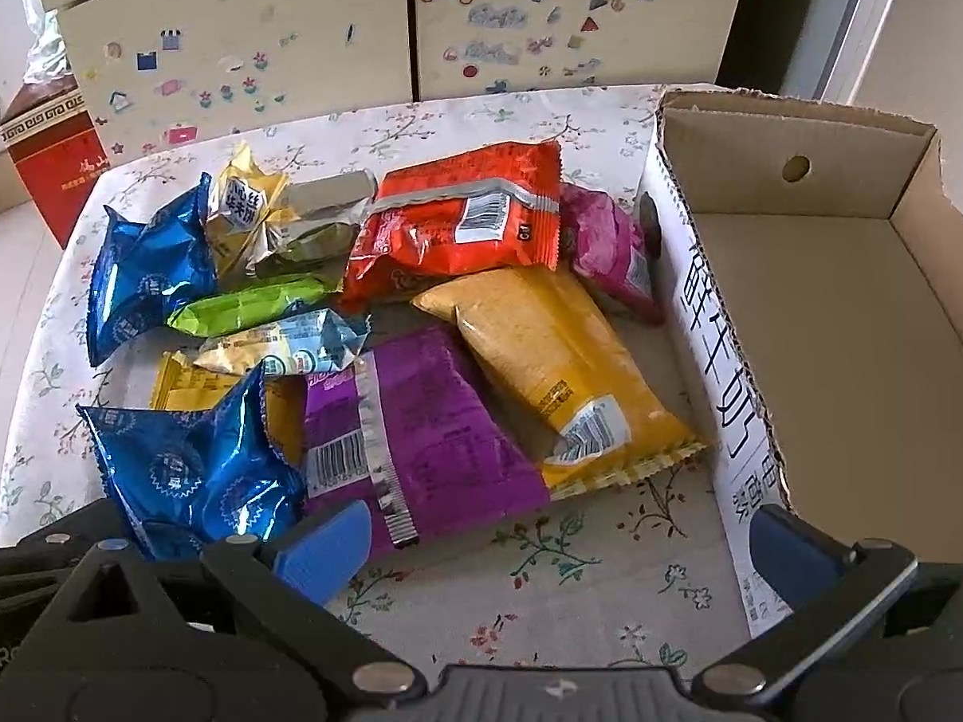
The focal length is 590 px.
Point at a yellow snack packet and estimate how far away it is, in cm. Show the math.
Location: (540, 335)
Opposite edges: (484, 272), (635, 481)
Size in pixels = sqrt((635 - 484)**2 + (481 - 272)**2) = 258 px
Actual size ~ 10.5 cm
Depth = focal length * actual size / size in pixels = 590 * 10.5 / 258 = 24.0 cm
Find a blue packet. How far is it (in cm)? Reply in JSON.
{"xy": [159, 267], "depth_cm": 23.6}
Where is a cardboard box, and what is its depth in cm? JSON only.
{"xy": [881, 382], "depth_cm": 27.8}
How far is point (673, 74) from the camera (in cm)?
45.9
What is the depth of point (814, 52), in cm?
44.7
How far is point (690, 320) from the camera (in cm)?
25.5
